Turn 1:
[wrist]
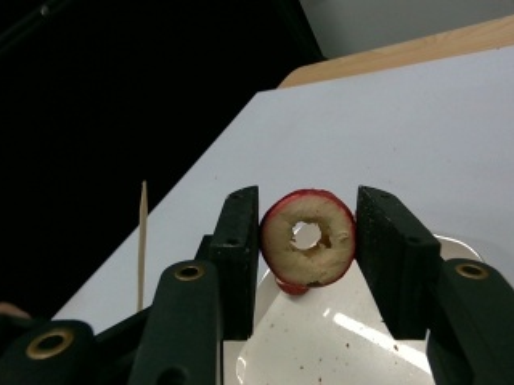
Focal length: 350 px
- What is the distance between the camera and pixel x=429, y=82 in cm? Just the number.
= 34.5
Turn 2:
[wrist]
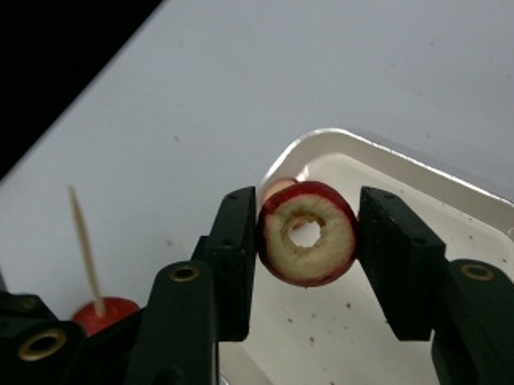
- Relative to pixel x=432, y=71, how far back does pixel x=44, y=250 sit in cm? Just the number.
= 11.4
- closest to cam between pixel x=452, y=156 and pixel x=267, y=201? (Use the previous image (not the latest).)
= pixel x=452, y=156
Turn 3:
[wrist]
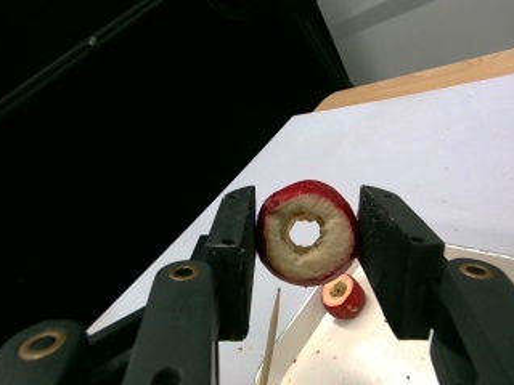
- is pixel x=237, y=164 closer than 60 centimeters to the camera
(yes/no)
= no
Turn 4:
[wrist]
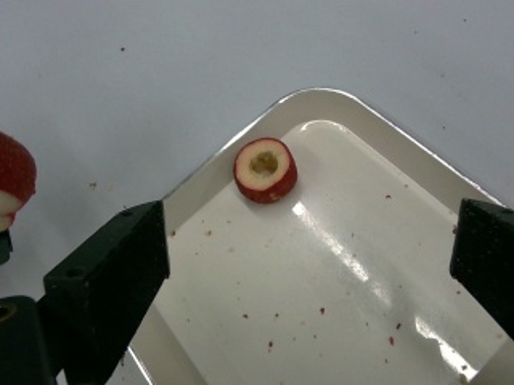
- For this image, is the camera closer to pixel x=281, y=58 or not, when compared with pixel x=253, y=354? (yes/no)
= no
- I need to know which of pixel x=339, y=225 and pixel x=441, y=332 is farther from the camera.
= pixel x=339, y=225
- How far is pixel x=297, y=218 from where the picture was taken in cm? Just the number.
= 16.7
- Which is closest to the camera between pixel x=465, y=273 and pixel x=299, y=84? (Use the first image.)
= pixel x=465, y=273
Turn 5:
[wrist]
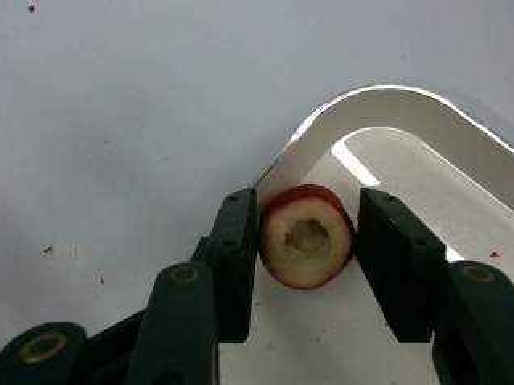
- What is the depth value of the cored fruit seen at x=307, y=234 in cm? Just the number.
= 8.6
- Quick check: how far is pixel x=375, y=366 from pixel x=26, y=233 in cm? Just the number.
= 14.1
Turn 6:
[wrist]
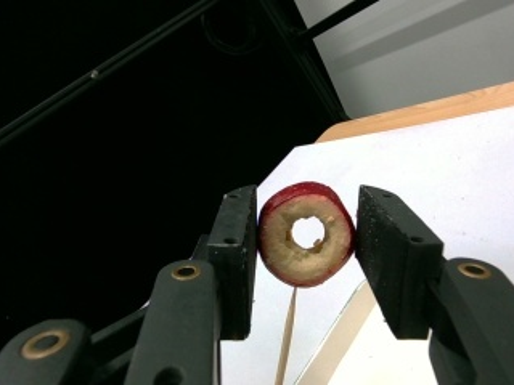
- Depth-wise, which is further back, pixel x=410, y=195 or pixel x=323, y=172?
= pixel x=323, y=172
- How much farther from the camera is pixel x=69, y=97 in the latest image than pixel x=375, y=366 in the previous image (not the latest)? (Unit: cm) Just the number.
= 88.6
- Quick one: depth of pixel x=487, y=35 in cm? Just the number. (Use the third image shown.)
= 122.8
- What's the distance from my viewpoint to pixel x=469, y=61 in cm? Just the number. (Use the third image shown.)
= 42.5
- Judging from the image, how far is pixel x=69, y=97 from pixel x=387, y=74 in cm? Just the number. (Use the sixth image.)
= 127.2
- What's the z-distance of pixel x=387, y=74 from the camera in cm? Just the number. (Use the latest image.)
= 154.8
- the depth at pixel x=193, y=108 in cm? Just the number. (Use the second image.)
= 31.5
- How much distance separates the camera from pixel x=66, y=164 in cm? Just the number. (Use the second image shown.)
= 37.6
